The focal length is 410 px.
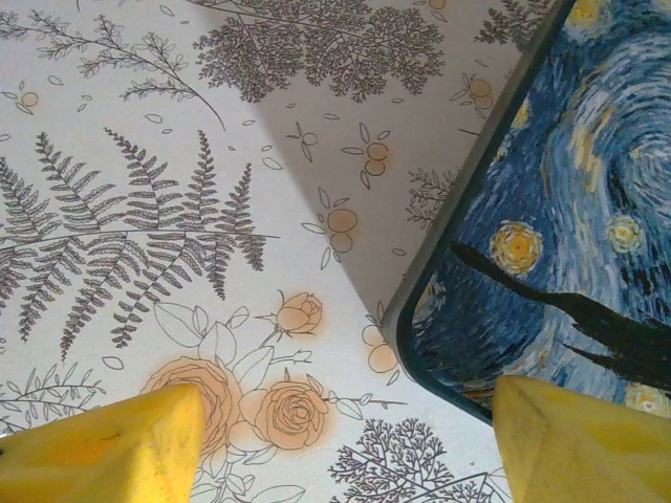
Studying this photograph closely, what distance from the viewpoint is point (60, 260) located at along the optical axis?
173 mm

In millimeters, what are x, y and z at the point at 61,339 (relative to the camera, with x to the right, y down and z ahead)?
(-114, 36, 166)

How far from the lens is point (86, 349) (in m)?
0.165

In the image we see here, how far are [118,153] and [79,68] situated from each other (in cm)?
5.0

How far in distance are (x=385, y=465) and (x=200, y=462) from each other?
0.236 feet

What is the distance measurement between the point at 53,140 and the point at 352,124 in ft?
0.451

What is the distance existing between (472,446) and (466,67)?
0.174m

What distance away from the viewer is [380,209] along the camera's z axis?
0.183m

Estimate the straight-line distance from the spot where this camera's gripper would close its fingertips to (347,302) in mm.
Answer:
81

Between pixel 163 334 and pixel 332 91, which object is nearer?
pixel 163 334

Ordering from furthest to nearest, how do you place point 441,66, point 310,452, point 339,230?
point 441,66, point 339,230, point 310,452

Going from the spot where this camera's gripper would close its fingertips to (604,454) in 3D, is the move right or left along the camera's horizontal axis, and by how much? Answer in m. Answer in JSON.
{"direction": "right", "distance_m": 0.038}

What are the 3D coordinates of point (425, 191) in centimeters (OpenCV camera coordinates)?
(3.9, -2.8, 18.5)

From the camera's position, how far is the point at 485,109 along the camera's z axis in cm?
19.6

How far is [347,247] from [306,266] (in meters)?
0.020

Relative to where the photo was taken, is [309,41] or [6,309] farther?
[309,41]

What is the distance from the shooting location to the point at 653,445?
65mm

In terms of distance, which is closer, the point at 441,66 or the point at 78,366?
the point at 78,366

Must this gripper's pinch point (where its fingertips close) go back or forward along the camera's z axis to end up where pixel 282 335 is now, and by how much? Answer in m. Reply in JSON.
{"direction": "forward", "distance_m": 0.076}

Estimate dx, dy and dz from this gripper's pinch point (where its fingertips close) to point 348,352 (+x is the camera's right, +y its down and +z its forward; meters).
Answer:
(0.002, 0.007, 0.075)

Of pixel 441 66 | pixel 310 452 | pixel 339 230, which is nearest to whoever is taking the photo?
pixel 310 452

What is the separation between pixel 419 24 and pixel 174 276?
17.1 centimetres

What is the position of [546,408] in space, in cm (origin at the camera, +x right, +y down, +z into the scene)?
(3.8, 2.9, 7.4)

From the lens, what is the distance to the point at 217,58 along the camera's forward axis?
0.648 ft

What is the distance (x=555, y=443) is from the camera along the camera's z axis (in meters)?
0.067

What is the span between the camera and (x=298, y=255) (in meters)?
0.177

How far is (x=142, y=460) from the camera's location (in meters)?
0.068
